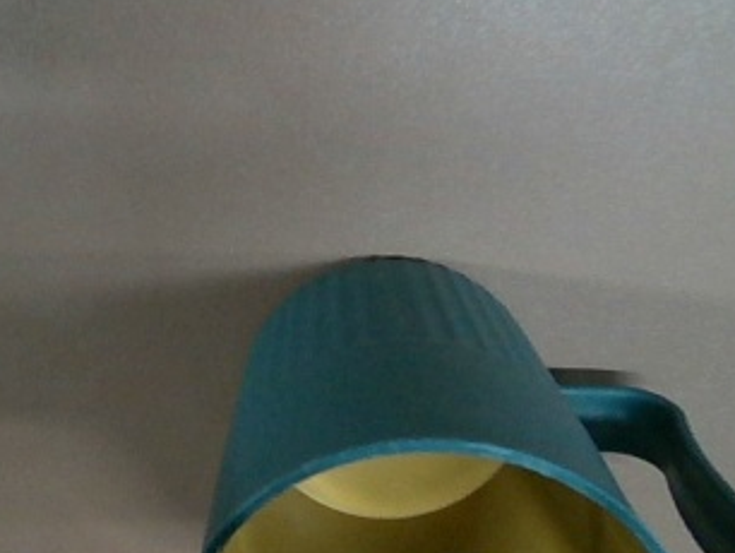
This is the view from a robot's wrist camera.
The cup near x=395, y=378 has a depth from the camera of 17.3 centimetres.
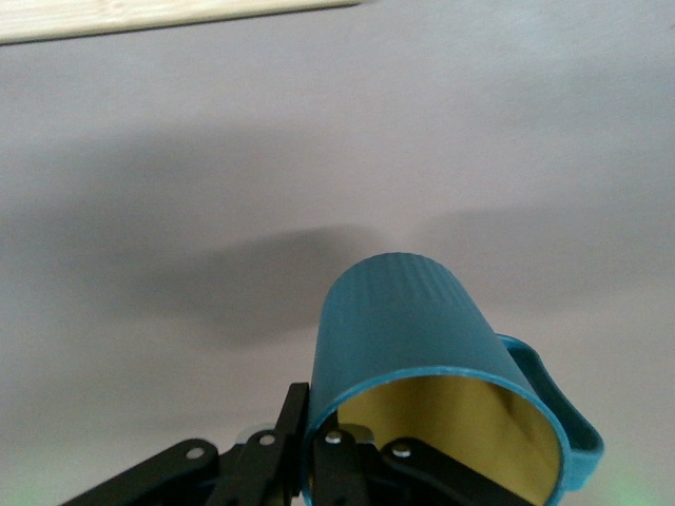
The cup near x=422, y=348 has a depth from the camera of 12.2 centimetres.
